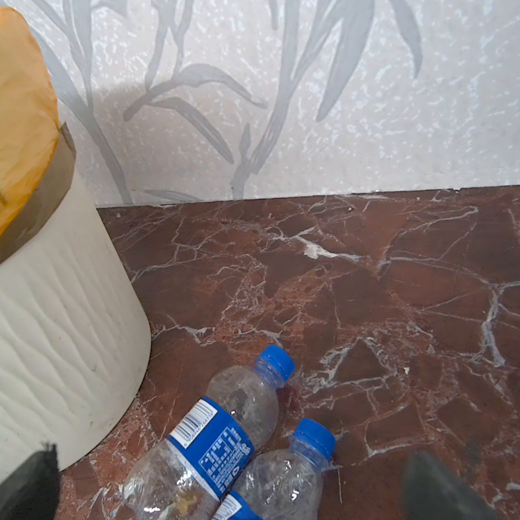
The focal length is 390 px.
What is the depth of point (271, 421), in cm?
30.4
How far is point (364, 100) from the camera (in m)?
0.46
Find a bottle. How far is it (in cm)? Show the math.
Location: (176, 486)
Opposite edges: (180, 422), (244, 467)
Apparent size = √((244 − 180)² + (467 − 422)²) = 78 px
Real size ≈ 5.5 cm
Depth = focal length × real size / apparent size = 390 × 5.5 / 78 = 27.5 cm
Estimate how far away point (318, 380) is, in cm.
34.9
